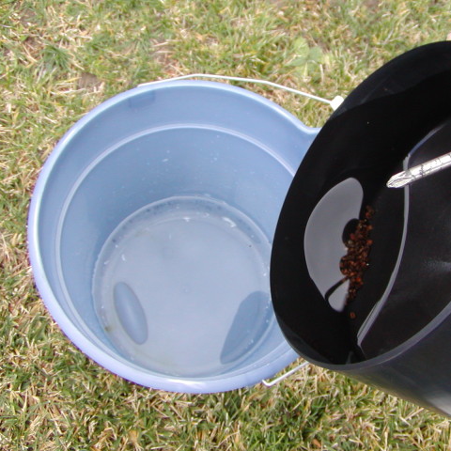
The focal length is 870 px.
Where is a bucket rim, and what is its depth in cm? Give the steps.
Position in the image: (75, 331)
Edges: (126, 91), (165, 390)
Size in pixels = √((165 - 126)² + (390 - 91)²) = 302 px
Actual size ≈ 24.2 cm
Distance = focal length · actual size / size in pixels = 870 · 24.2 / 302 = 69.7 cm
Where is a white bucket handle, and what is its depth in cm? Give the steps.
Position in the image: (257, 81)
Edges: (139, 85), (342, 100)
Size in pixels = √((342 - 139)² + (100 - 85)²) = 204 px
Actual size ≈ 19.5 cm
Distance = focal length · actual size / size in pixels = 870 · 19.5 / 204 = 83.2 cm
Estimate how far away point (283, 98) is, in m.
0.97
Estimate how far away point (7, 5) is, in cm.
98.1
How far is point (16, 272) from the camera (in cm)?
90.0
